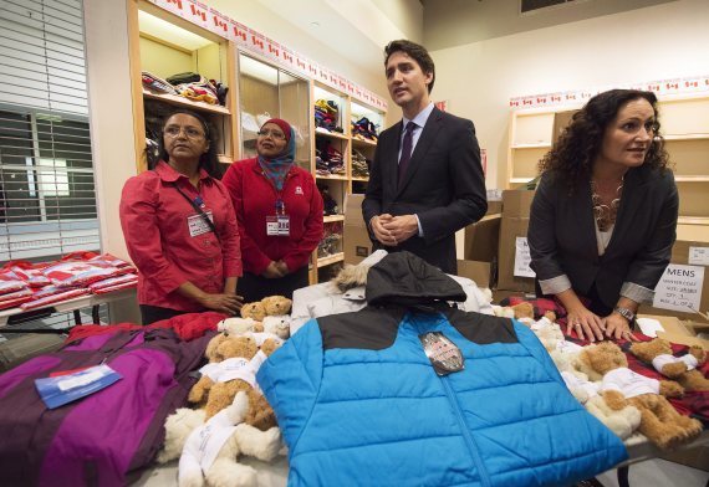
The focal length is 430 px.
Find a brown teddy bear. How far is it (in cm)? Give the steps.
Pixel: (639, 394)
Opposite edges: (583, 347), (690, 439)
Size in the image = √((690 − 583)² + (439 − 347)²) = 141 px
True size ≈ 33.4 cm
Depth = focal length × true size / size in the image = 430 × 33.4 / 141 = 101.9 cm
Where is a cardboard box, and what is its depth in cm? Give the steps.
Pixel: (510, 239)
Opposite edges: (510, 290), (516, 190)
Size in the image = √((516 − 510)² + (290 − 190)²) = 100 px
True size ≈ 50.4 cm
Depth = focal length × true size / size in the image = 430 × 50.4 / 100 = 216.7 cm
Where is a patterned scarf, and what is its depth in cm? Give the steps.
Pixel: (279, 164)
Opposite edges: (271, 182), (294, 131)
Size in the image = √((294 − 271)² + (182 − 131)²) = 56 px
True size ≈ 27.1 cm
Depth = focal length × true size / size in the image = 430 × 27.1 / 56 = 208.1 cm
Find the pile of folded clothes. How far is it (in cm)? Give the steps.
Pixel: (188, 87)
Opposite edges: (142, 78), (225, 93)
Size in the image = √((225 − 142)² + (93 − 78)²) = 84 px
True size ≈ 47.1 cm
Depth = focal length × true size / size in the image = 430 × 47.1 / 84 = 241.1 cm
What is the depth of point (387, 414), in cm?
86.7
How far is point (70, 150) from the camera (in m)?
2.216
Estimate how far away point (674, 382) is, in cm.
105.3
